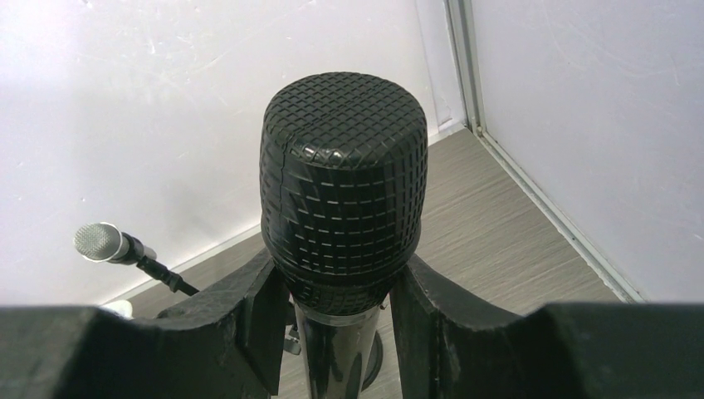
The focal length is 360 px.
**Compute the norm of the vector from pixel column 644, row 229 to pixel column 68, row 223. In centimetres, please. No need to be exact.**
88 cm

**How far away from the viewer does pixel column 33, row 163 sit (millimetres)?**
564 mm

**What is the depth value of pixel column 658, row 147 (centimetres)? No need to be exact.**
32 cm

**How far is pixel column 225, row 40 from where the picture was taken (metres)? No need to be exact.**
0.52 m

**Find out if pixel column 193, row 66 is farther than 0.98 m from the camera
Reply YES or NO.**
NO

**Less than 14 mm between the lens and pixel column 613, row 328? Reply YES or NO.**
NO

